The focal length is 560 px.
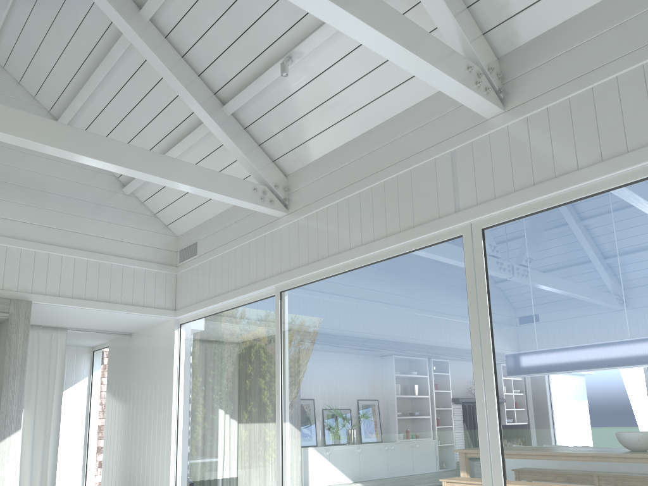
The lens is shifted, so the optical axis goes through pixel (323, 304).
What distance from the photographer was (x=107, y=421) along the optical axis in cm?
818

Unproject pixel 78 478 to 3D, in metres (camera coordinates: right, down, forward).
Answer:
(-3.84, 2.73, 8.73)

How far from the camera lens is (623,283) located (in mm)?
2995

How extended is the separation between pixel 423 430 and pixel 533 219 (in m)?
1.59

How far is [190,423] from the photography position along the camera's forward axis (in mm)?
6443

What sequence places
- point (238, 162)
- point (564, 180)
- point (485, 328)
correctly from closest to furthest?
point (564, 180)
point (485, 328)
point (238, 162)

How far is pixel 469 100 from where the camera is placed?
11.5ft

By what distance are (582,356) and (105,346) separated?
7467mm

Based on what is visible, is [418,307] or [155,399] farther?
[155,399]

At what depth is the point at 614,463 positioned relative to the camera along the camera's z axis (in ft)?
9.58

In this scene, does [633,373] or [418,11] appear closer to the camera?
[633,373]

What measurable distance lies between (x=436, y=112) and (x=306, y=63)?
113cm

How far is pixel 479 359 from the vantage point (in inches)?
141

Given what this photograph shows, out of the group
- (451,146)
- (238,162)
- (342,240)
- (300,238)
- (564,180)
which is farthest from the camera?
(238,162)

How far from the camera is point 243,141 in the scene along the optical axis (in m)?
5.14

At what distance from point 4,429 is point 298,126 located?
13.2ft

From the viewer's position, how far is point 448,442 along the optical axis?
3.71 meters

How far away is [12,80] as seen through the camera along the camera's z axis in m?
6.10

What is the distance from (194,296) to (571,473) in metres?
4.66

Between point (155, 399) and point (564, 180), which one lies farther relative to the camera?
point (155, 399)

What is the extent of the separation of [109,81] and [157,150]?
0.81 m

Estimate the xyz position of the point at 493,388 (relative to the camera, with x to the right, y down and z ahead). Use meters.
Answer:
(1.06, 0.53, 3.49)

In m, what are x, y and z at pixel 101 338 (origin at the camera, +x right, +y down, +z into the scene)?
(-3.30, 0.50, 8.27)
